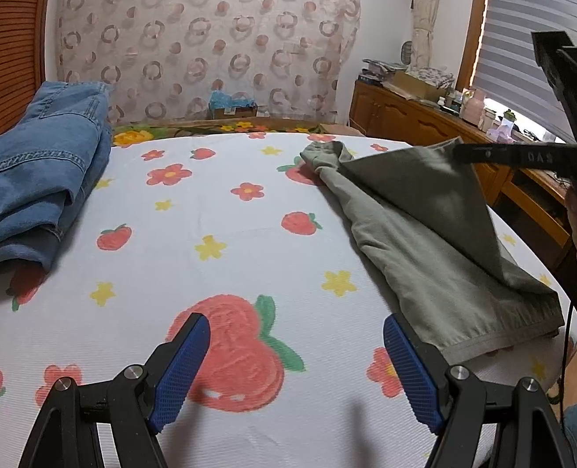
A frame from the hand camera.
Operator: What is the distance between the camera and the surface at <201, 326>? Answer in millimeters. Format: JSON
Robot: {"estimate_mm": 104}
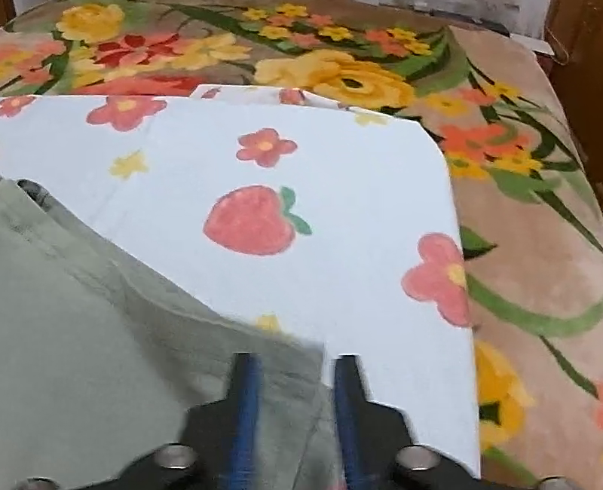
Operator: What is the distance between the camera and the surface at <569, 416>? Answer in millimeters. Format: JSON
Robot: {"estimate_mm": 376}
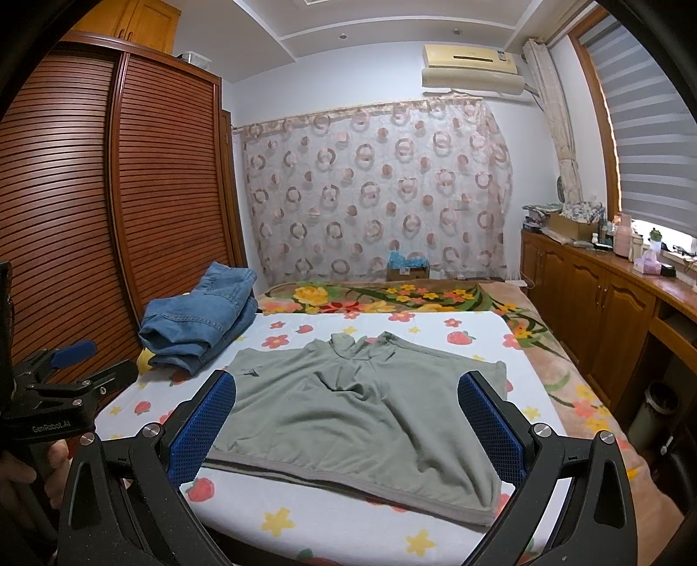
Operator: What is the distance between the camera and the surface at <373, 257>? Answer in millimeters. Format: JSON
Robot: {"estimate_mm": 2135}
